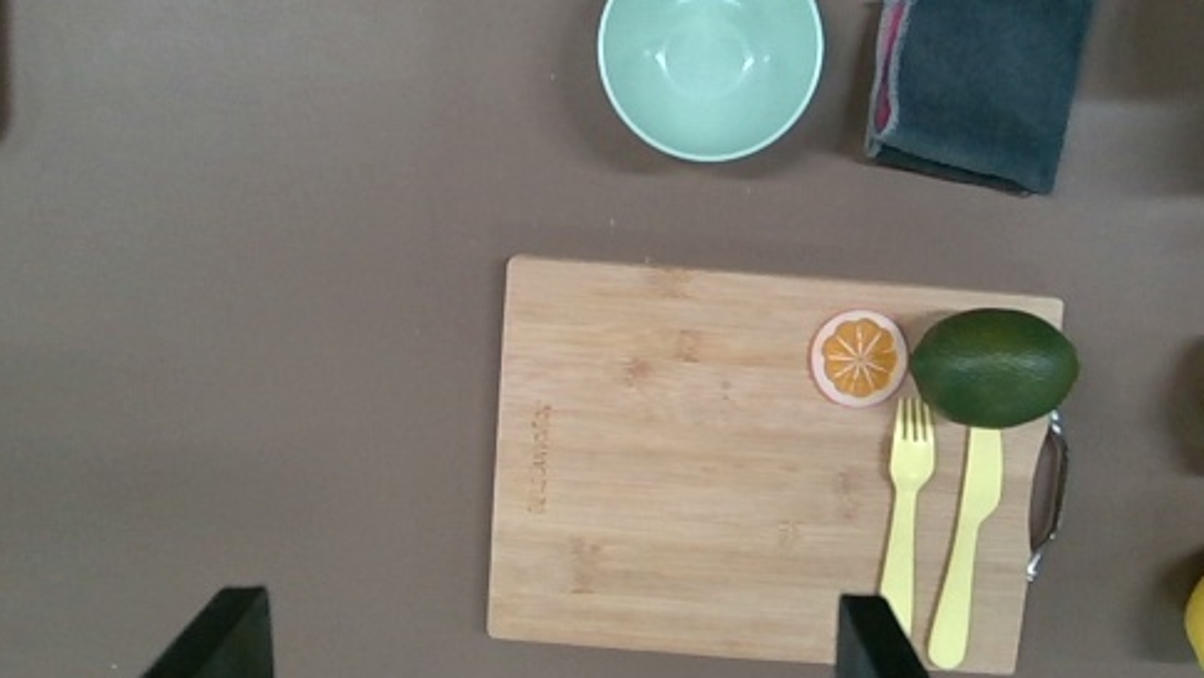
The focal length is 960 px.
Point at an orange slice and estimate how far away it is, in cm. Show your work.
Pixel: (860, 348)
Endpoints: (858, 311), (858, 406)
Size in pixels = 406 - 311 = 95 px
Real size: about 5.7 cm
Distance from the camera = focal length * real size / size in pixels = 960 * 5.7 / 95 = 57.6 cm
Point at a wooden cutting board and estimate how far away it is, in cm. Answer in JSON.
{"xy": [688, 505], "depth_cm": 58.5}
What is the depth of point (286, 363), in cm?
59.3
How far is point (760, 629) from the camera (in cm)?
59.5
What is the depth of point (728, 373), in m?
0.575
